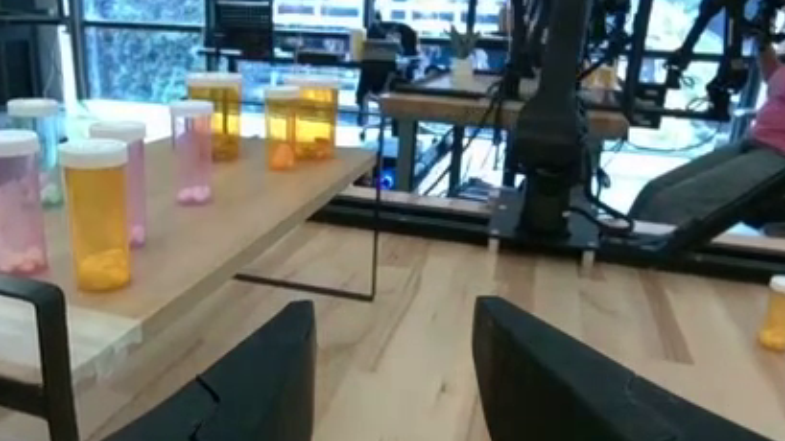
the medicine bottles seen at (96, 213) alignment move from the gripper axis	left by 11 centimeters and down by 3 centimeters
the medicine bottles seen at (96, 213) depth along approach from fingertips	14 centimeters
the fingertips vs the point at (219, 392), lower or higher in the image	higher
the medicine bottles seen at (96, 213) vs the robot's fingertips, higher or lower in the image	higher
